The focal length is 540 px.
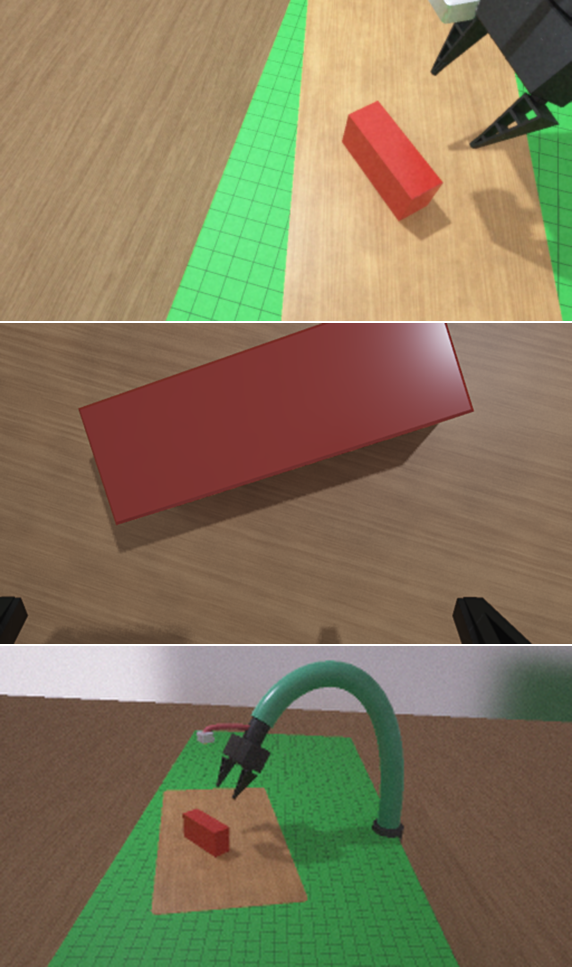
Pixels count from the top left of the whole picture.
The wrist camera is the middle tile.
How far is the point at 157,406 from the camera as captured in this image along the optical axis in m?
0.20

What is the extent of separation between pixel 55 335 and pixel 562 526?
27.3 centimetres

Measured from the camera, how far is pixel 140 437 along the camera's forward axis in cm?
20.4

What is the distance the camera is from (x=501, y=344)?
0.26 meters

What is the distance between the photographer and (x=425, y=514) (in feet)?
0.87

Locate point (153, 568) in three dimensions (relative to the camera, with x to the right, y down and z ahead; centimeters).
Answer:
(-6.9, 4.5, 28.1)

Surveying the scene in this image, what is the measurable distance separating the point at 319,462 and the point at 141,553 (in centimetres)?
10.5

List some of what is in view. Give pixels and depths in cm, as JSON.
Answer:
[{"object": "block", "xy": [272, 411], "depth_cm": 19.8}]

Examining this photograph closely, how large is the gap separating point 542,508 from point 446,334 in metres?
0.12

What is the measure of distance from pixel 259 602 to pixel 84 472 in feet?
0.37

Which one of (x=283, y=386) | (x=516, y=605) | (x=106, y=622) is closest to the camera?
(x=283, y=386)

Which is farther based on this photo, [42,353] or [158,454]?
[42,353]

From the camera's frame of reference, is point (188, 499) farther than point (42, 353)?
No

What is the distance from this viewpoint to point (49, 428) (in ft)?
0.93

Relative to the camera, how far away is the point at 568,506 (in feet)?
0.84

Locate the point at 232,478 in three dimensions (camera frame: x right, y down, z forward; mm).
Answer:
(-20, -2, 201)

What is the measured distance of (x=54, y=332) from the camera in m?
0.28

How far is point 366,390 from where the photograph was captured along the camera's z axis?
7.62 inches
